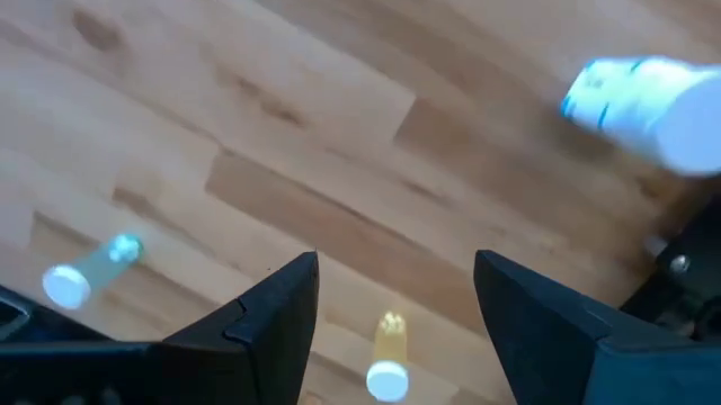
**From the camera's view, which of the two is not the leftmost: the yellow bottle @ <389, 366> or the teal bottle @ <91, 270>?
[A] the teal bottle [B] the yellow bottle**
[B] the yellow bottle

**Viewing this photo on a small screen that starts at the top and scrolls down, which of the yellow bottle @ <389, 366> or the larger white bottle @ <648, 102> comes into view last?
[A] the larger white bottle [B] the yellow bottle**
[B] the yellow bottle

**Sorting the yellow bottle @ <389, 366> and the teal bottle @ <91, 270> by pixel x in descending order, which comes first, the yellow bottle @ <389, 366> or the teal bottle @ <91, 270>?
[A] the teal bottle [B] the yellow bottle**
[B] the yellow bottle

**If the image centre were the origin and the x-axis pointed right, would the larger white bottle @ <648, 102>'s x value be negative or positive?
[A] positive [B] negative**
[A] positive

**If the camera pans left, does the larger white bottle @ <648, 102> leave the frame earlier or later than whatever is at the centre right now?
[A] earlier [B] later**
[A] earlier

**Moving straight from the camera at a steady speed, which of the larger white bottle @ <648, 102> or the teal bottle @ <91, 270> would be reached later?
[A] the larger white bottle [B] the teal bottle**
[B] the teal bottle

